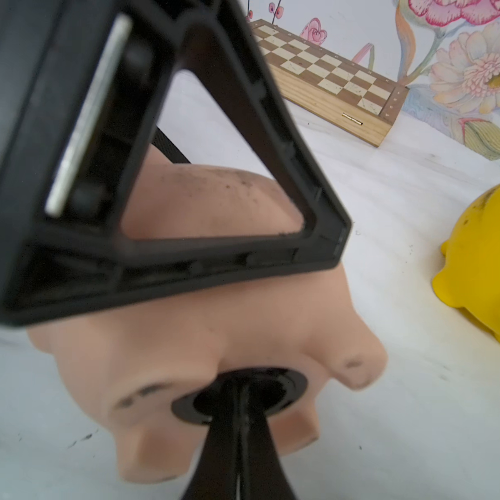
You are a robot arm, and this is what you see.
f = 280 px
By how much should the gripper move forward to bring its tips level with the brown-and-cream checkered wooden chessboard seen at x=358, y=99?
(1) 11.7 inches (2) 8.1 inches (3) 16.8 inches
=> (1) 11.7 inches
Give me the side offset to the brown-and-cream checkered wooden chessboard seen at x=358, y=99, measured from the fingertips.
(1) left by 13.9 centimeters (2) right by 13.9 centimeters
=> (2) right by 13.9 centimeters
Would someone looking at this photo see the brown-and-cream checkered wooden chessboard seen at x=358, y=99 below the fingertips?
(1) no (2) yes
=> (1) no
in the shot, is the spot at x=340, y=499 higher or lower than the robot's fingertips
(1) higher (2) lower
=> (2) lower
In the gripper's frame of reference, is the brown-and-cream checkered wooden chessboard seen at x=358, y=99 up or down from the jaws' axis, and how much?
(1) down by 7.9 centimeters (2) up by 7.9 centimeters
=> (2) up by 7.9 centimeters
